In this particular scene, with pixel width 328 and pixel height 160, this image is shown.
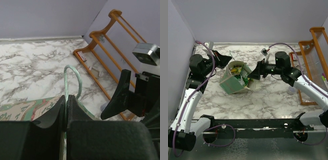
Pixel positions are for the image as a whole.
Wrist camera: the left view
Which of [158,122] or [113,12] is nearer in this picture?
[158,122]

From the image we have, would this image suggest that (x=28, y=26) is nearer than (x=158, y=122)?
No

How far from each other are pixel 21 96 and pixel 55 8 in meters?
0.456

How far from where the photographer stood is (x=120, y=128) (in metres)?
0.032

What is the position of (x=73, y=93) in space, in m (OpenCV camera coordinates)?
(-0.030, 0.065, 0.626)

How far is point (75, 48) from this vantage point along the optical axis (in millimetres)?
849

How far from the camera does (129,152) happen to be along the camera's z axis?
29 millimetres

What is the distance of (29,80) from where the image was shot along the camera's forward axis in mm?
540

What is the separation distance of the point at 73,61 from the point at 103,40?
0.209m

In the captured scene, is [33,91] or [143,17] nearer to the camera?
[33,91]

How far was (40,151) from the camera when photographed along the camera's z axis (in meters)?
0.043

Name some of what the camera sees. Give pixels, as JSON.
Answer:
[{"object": "green cord handle", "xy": [80, 83]}]

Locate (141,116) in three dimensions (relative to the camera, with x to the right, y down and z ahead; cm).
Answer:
(13.5, 7.9, 28.9)

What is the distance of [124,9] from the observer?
0.786 metres

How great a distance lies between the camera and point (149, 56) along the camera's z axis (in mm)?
243

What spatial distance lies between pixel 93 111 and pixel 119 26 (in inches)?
21.15

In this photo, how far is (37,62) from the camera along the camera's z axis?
61.5 cm

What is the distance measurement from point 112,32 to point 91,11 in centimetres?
18.6
